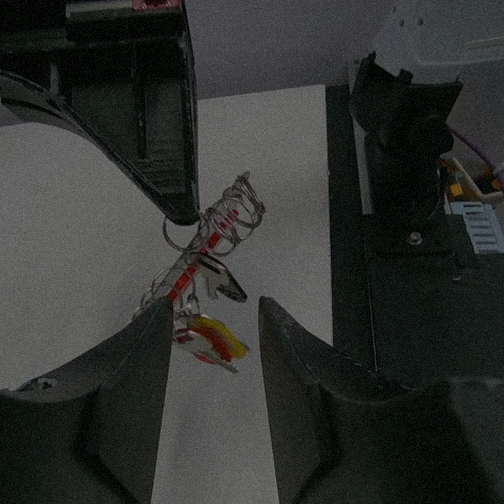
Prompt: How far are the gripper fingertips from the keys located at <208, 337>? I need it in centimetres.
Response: 6

